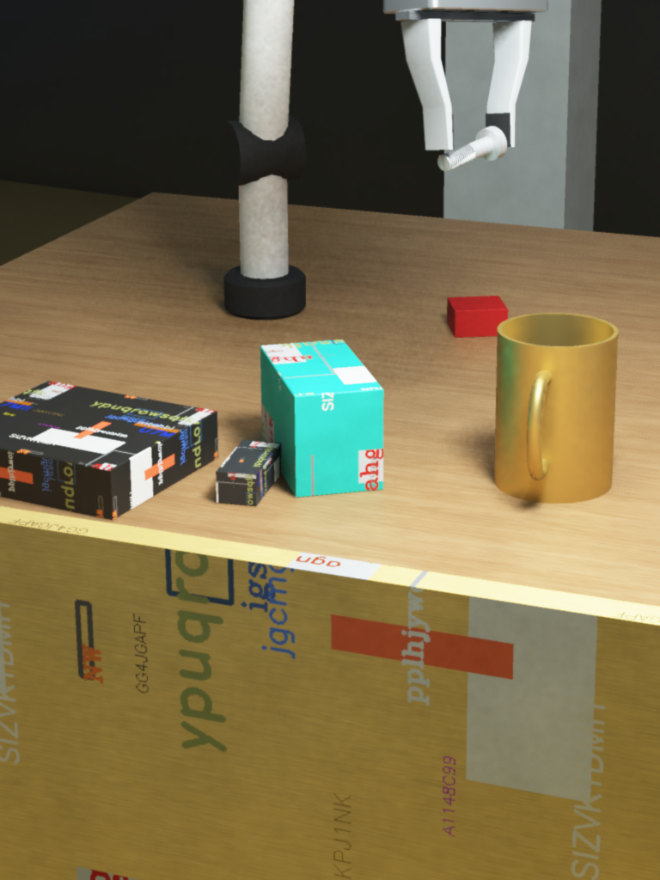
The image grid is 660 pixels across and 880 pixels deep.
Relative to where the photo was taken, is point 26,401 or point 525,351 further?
point 26,401

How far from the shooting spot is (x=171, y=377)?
172.7 cm

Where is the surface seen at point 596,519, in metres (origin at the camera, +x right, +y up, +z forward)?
(0.181, -0.054, 1.432)

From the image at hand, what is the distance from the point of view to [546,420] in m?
1.440

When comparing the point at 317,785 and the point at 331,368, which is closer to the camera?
the point at 317,785

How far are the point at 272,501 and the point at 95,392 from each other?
0.190m

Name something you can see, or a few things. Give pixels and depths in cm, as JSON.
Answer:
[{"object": "block", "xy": [475, 315], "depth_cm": 182.0}]

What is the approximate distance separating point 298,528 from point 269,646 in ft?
1.148

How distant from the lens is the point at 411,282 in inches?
78.46

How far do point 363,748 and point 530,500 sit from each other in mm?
427

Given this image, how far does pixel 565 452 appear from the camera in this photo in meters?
1.447

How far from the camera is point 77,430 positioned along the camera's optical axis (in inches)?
58.91

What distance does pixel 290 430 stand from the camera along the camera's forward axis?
147.1 centimetres

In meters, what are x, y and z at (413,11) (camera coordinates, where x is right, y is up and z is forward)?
(0.056, 0.285, 1.408)

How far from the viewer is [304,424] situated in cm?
145.6

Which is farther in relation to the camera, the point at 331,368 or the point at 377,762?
the point at 331,368

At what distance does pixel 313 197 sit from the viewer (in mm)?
4759

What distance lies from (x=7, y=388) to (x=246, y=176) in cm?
29.6
